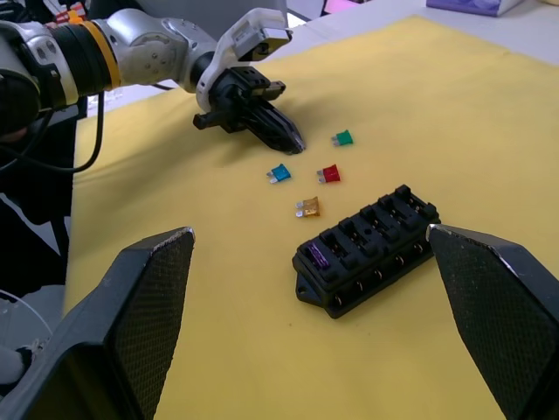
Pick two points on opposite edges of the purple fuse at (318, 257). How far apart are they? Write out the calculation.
True size ≈ 1.7 cm
Opposite edges: (310, 245), (325, 268)
Apparent size = √((325 - 310)² + (268 - 245)²) = 27 px
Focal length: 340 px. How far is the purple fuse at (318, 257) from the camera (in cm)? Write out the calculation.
Distance = focal length · true size / apparent size = 340 · 1.7 / 27 = 21.4 cm
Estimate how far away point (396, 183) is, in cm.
26.9
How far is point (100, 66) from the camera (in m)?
0.309
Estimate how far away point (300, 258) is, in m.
0.215
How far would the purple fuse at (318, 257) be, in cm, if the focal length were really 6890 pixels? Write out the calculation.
Distance = focal length · true size / apparent size = 6890 · 1.7 / 27 = 433.8 cm
